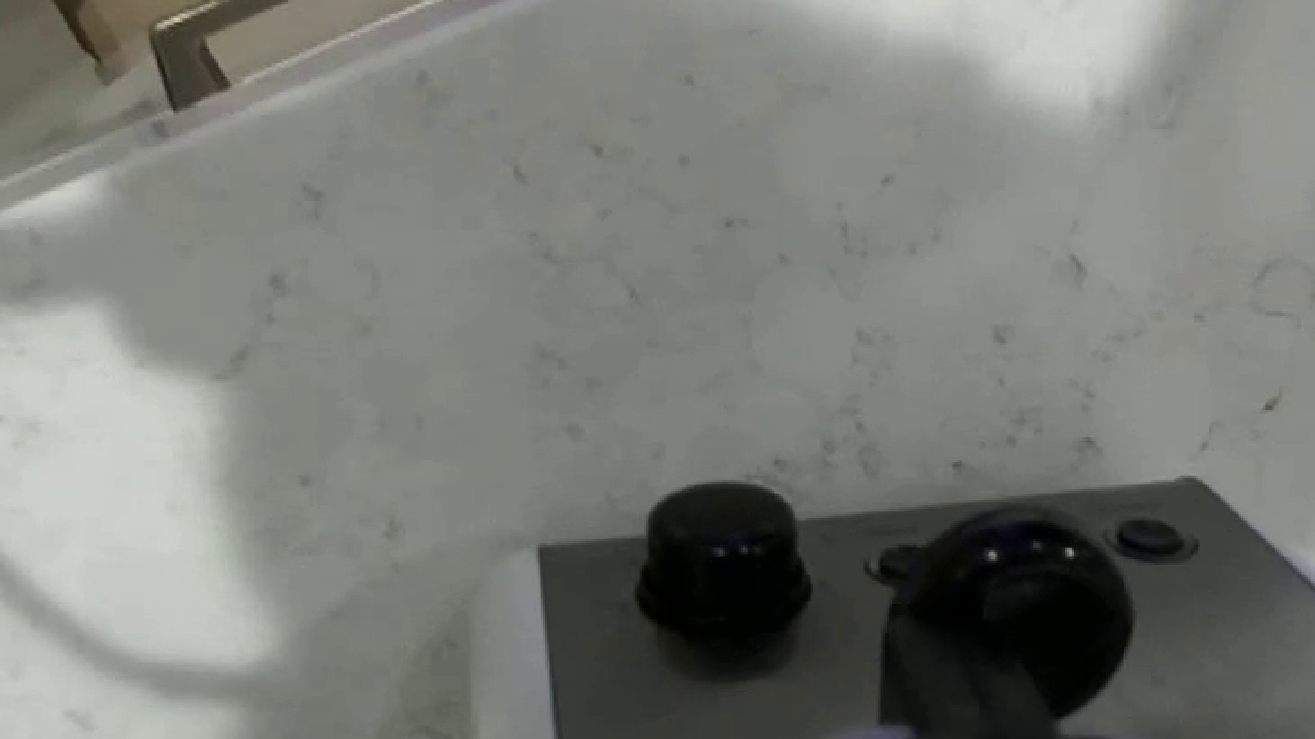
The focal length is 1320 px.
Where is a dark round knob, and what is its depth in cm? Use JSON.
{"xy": [727, 581], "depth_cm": 20.9}
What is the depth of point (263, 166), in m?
0.224
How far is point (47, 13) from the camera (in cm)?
88.6
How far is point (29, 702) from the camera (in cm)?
26.7
